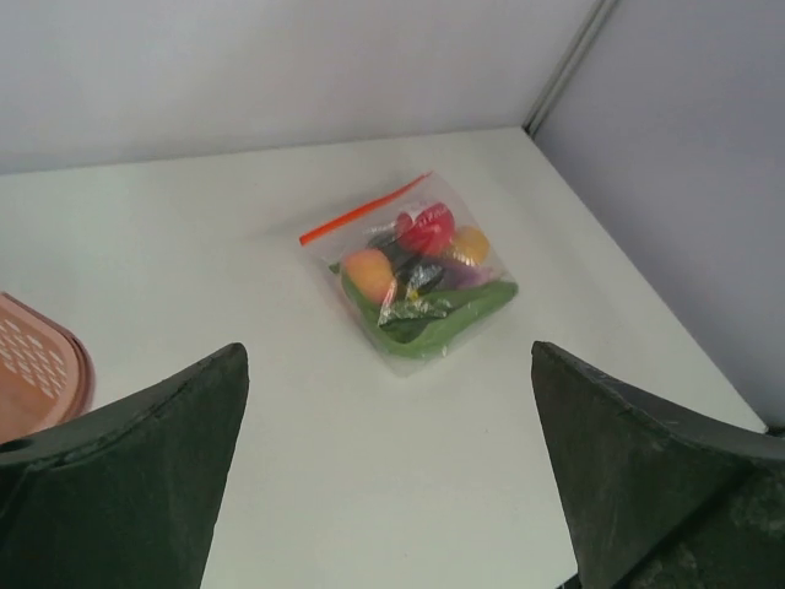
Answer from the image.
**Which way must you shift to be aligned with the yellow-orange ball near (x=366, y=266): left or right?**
From what I can see, left.

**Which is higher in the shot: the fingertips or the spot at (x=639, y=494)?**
The fingertips are higher in the shot.

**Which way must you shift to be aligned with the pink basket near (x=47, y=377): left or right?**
From what I can see, left.

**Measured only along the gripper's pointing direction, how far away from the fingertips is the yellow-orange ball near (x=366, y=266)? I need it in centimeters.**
I'd say 31.9 cm.

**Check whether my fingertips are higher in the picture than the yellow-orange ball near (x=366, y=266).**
No.

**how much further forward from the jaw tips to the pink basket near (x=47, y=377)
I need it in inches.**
That'd be 5.2 in.

